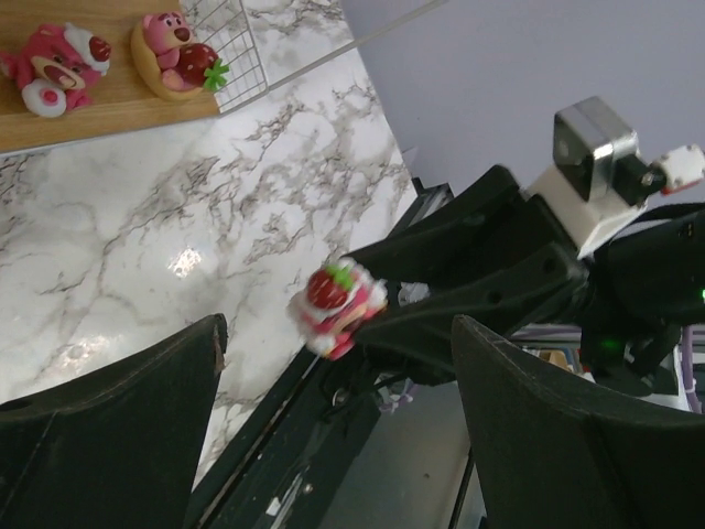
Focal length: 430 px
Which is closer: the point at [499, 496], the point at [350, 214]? the point at [499, 496]
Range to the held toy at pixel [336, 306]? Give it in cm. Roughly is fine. 21 cm
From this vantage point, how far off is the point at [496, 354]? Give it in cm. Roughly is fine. 10 cm
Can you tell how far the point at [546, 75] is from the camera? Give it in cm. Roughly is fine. 56 cm
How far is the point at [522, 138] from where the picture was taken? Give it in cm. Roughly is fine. 63 cm
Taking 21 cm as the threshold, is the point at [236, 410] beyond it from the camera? yes
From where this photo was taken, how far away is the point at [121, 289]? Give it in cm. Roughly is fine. 32 cm
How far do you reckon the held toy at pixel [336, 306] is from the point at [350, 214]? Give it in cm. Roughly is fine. 35 cm
